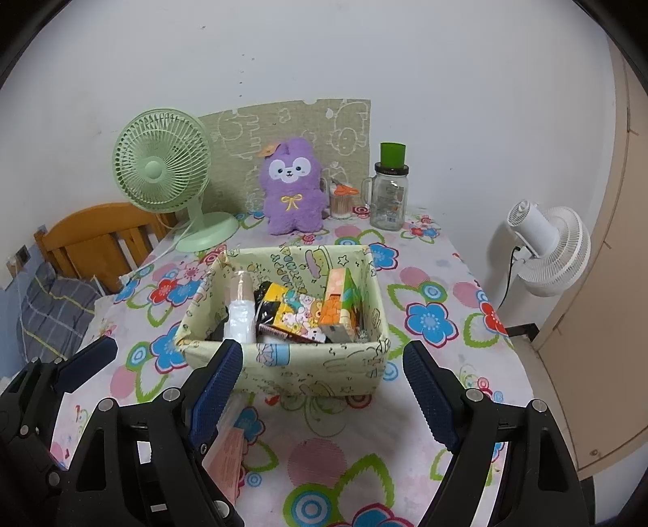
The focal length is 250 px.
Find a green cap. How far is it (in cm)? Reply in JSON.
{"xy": [393, 155], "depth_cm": 43.4}
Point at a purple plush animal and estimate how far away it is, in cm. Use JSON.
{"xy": [293, 187], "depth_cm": 48.9}
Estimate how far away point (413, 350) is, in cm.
10.5
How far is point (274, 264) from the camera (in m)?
0.316
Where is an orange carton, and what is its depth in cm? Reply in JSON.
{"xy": [336, 308], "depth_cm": 23.3}
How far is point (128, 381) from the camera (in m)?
0.253
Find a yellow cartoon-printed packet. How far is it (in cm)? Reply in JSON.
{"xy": [300, 314], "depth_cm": 25.7}
